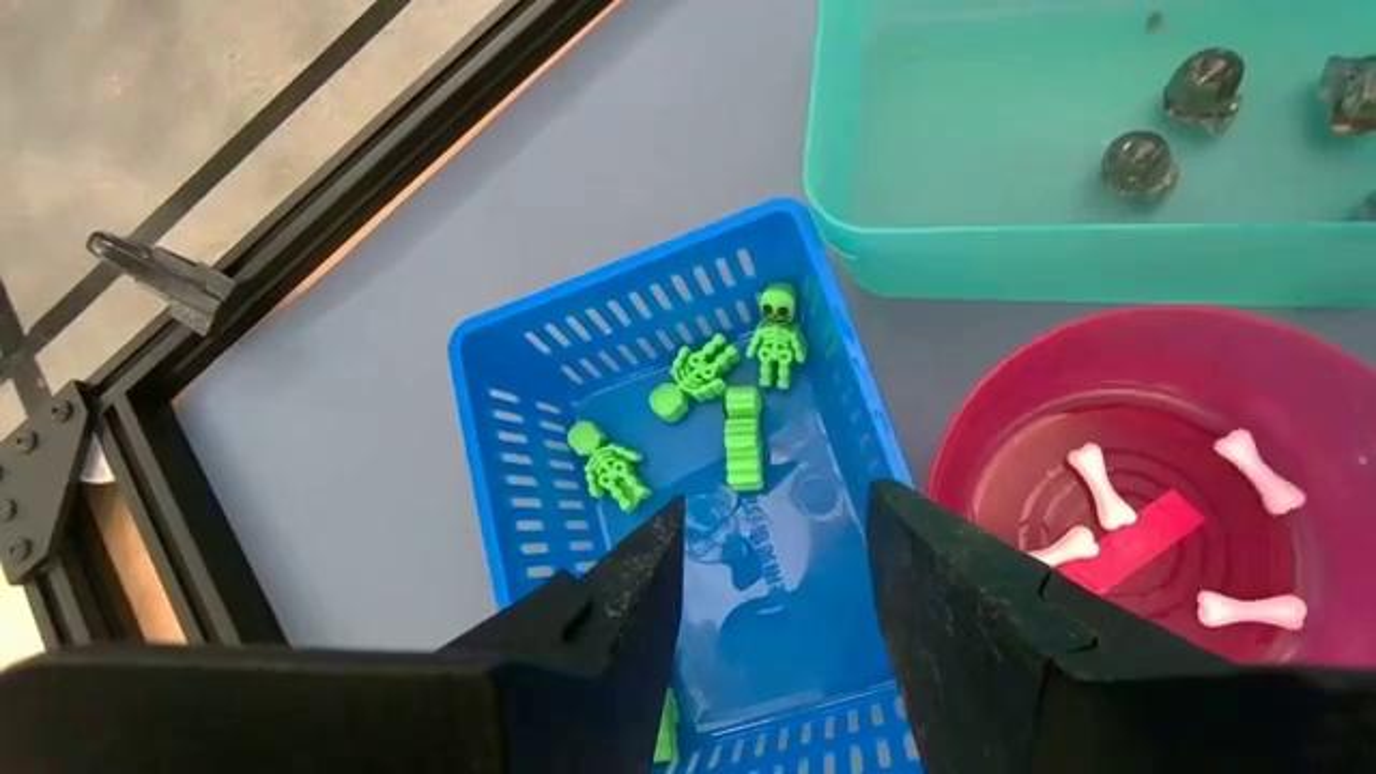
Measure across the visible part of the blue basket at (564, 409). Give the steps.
Real span ≈ 11.5 cm
Opposite edges: (484, 556), (911, 474)
Span in pixels = sqrt((911 - 484)^2 + (556 - 474)^2) = 435 px
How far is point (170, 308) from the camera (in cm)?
28.0
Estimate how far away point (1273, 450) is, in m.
0.190
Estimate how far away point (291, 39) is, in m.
1.430
